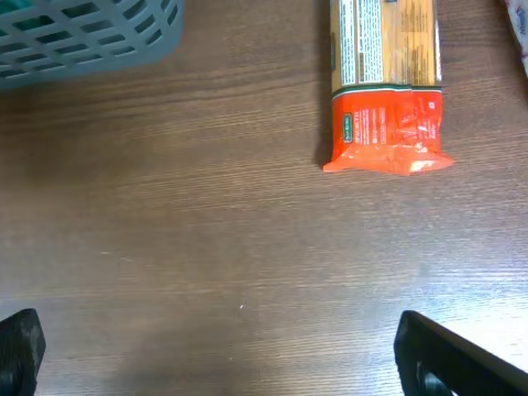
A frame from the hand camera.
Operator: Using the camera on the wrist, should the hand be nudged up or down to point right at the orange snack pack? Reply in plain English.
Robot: Up, in the image.
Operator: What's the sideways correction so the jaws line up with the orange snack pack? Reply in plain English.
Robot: That's 133 mm right.
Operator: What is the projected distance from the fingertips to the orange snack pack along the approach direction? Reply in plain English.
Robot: 237 mm along the approach axis.
